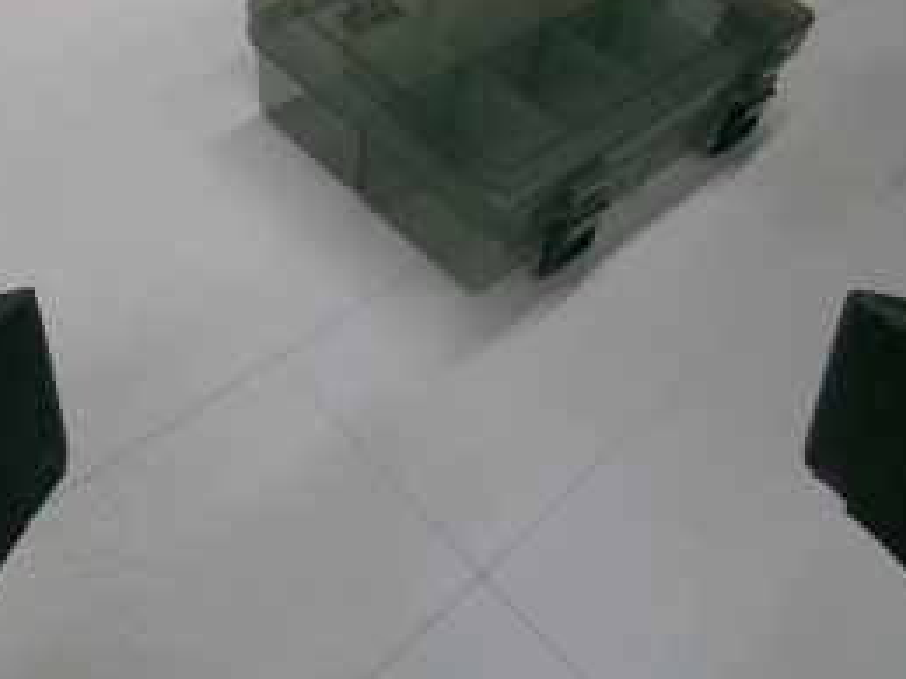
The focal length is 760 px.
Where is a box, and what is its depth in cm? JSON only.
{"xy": [494, 89], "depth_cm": 26.8}
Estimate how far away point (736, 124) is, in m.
0.312
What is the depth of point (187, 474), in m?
0.217
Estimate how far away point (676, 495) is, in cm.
23.3
